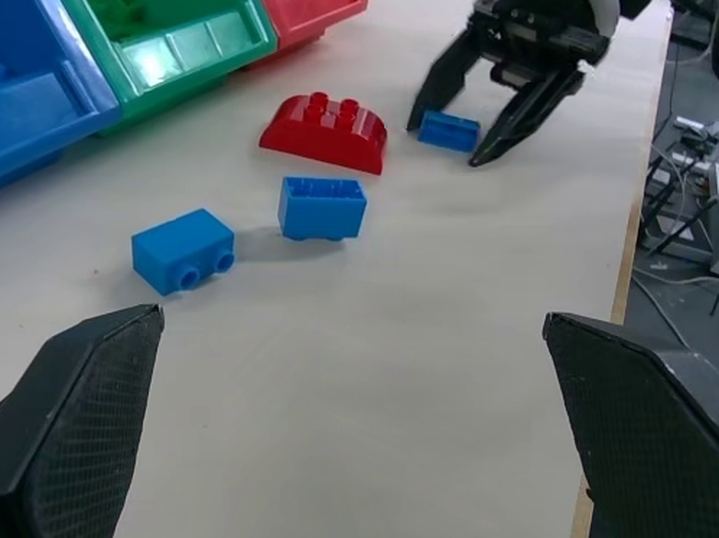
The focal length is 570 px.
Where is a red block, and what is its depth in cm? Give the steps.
Position in the image: (345, 134)
Edges: (275, 115), (384, 141)
Apparent span = sqrt((384 - 275)^2 + (141 - 115)^2) = 112 px
True span: about 5.4 cm
Distance from the camera = focal length * true span / apparent span = 570 * 5.4 / 112 = 27.5 cm
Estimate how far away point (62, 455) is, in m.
0.063
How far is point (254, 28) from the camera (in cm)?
30.0
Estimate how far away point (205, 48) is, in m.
0.275
